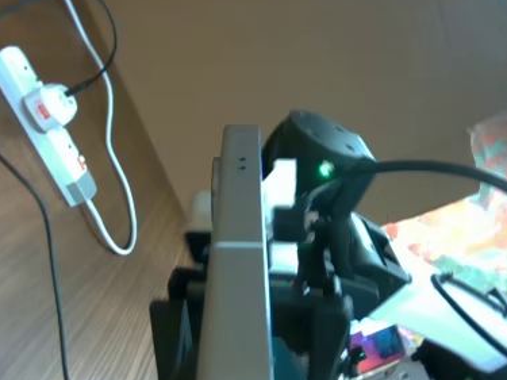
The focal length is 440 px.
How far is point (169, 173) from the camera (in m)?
0.988
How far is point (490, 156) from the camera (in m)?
2.350
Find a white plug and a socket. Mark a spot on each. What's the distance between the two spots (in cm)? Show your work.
White plug: pixel (50, 106), depth ≈ 50.0 cm
Socket: pixel (8, 64), depth ≈ 49.4 cm
Gap in the image plane ≈ 6.6 cm
Depth gap = 50.0 − 49.4 = 0.6 cm
Total distance = √(gap in the image plane² + depth gap²) = √(6.6² + 0.6²) = 6.6 cm
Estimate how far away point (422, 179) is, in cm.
96.7
